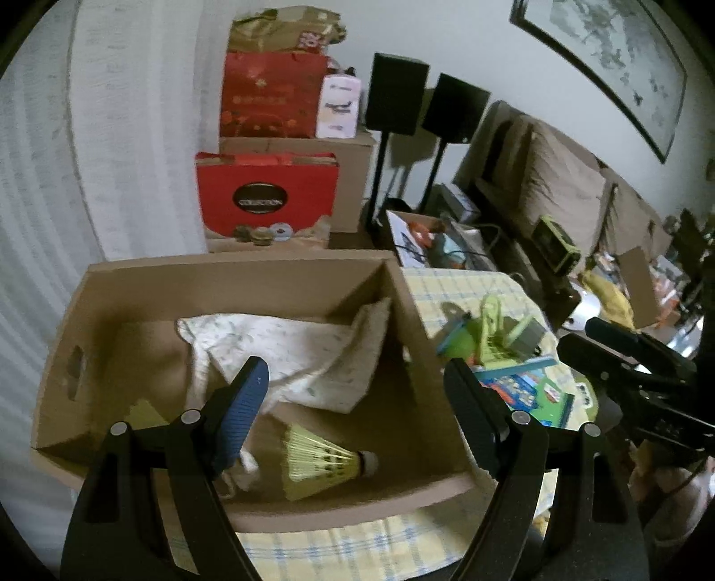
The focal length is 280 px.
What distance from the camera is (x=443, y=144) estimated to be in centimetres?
83.5

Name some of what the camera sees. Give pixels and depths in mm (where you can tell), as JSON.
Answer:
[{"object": "open cardboard box", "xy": [250, 277], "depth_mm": 261}, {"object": "yellow shuttlecock", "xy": [322, 460]}, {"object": "yellow checked tablecloth", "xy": [447, 286], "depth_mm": 412}, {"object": "white cloth", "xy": [291, 352], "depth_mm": 270}]

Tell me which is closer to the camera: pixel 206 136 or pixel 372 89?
pixel 206 136

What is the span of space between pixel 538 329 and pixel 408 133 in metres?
0.603

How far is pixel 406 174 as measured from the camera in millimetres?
1054

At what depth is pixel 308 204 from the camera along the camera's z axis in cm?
57.8

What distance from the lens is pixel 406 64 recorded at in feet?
1.659

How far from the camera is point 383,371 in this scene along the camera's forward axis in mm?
284

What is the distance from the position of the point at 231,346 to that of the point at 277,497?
155 mm

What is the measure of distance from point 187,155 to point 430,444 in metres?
0.483

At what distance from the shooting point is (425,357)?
0.680 ft

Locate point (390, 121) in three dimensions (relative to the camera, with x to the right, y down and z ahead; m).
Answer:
(0.094, -0.447, 0.640)

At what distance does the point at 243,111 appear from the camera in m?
0.474

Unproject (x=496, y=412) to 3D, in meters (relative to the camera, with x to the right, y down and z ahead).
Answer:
(0.044, 0.039, 0.072)

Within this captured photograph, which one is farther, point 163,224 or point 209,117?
point 209,117

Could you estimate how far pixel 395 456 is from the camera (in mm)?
222

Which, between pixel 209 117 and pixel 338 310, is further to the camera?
pixel 209 117

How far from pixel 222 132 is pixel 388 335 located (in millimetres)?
559
